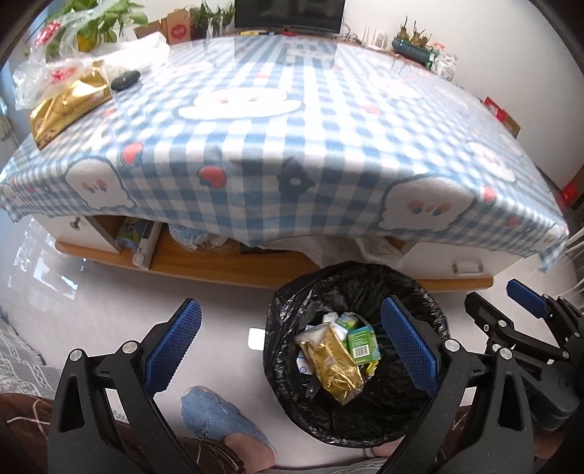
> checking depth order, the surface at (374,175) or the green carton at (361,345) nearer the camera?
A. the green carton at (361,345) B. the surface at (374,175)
B
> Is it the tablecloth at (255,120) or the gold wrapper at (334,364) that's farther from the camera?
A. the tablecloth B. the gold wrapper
B
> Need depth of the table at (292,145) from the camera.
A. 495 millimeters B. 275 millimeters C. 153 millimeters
C
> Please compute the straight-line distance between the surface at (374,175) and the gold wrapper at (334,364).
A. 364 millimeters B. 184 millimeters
A
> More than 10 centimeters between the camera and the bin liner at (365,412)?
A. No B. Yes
B
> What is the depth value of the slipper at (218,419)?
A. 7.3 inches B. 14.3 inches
B
